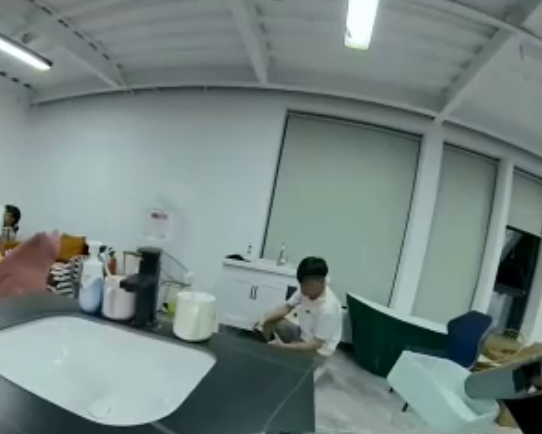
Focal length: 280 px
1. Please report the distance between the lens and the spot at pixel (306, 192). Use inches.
127 inches
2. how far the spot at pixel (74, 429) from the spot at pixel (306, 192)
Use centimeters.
313 centimeters
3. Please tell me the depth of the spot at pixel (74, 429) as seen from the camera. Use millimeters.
203 millimeters
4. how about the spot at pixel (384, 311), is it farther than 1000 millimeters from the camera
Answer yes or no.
yes
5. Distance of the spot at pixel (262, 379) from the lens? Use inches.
16 inches
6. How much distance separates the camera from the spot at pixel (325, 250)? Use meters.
3.10 meters
